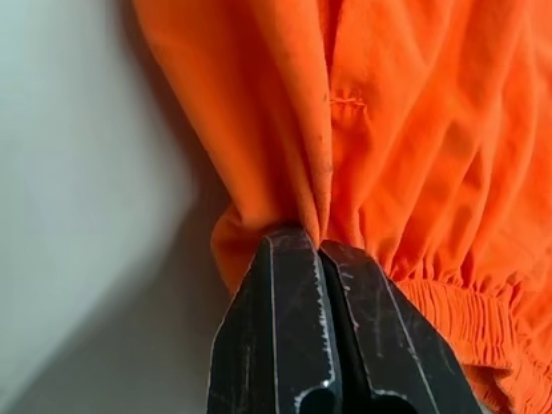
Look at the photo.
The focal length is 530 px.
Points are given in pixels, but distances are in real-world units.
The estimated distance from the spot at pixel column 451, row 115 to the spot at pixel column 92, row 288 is 8.4 centimeters.
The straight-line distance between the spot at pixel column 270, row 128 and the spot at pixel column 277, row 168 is 0.7 centimeters.
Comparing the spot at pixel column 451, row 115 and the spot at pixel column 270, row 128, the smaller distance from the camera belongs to the spot at pixel column 270, row 128.
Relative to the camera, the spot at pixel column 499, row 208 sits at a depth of 14.0 centimeters.
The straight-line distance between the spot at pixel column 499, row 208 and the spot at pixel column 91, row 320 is 10.7 centimeters.
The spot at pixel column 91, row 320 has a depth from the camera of 8.3 centimeters.
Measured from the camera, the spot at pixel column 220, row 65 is 8.0 centimeters away.
